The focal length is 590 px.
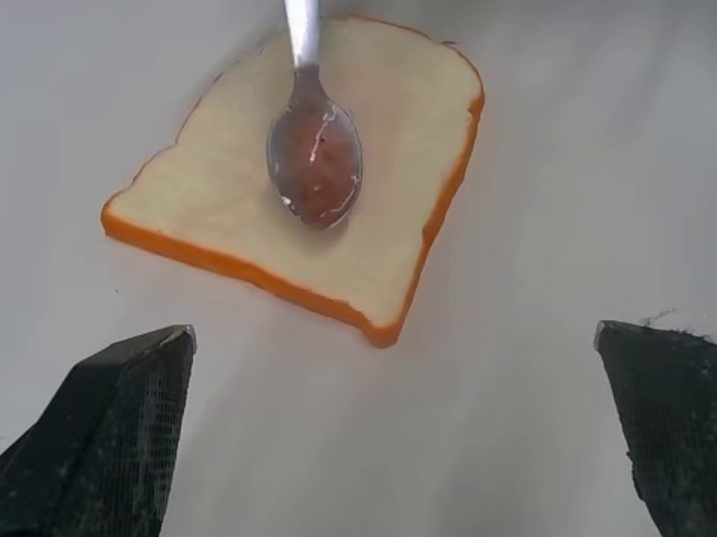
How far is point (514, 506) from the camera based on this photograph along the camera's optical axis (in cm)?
15.6

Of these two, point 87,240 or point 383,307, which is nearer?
point 383,307

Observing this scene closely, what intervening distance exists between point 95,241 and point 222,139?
6.0 centimetres

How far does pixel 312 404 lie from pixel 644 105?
7.31 inches

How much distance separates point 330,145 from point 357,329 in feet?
0.198

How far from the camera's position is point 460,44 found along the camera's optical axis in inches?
10.71

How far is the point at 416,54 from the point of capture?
0.241m

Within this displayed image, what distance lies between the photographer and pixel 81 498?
0.198ft

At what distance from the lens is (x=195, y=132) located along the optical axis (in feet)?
0.742

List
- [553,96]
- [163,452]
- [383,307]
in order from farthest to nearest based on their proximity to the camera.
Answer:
[553,96], [383,307], [163,452]

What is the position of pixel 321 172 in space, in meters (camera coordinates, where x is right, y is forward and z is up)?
(-0.012, 0.193, 0.030)

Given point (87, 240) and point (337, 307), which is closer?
point (337, 307)

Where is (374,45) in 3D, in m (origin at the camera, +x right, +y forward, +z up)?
(0.006, 0.246, 0.091)

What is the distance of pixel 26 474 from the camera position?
0.060 meters

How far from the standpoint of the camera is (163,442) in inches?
3.35

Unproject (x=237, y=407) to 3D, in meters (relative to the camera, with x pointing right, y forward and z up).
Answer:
(-0.036, 0.176, -0.042)

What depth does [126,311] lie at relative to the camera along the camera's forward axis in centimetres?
19.7

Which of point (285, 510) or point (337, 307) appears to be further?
point (337, 307)

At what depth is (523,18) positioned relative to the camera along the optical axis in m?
0.282

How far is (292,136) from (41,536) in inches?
6.21

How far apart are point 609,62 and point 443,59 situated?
82 millimetres

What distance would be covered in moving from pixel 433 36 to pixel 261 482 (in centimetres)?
20.9

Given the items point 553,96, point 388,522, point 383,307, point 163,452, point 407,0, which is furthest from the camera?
point 407,0
